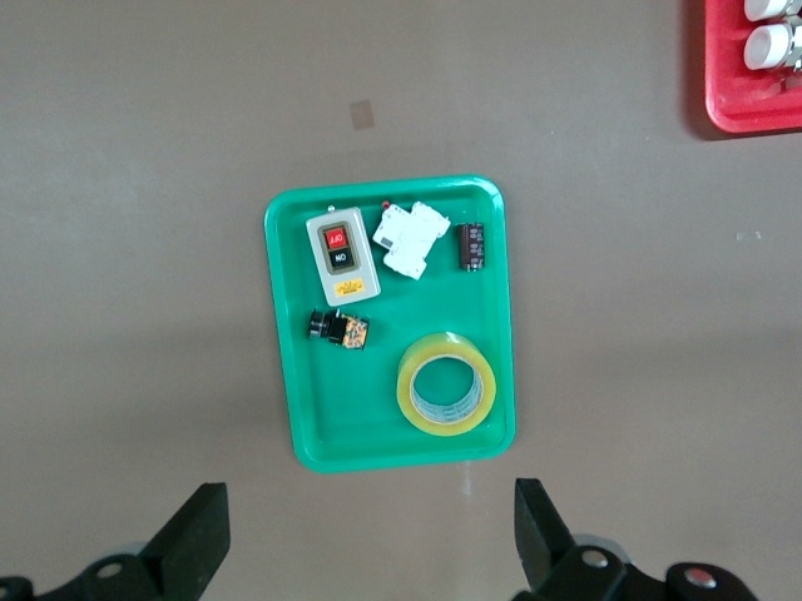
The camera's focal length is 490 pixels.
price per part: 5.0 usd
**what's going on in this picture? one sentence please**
a green tray holding a roll of yellow tape and several small electrical parts sits on a grey-brown surface, with part of a red tray in the top right corner and black gripper fingers at the bottom.

**What's the spacing between the jaw tips and the tape located at x=446, y=383, in cm? Just the number.**
43.5

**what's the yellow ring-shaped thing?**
a roll of tape

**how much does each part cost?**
5.0 usd

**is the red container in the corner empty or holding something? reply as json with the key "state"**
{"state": "holding something"}

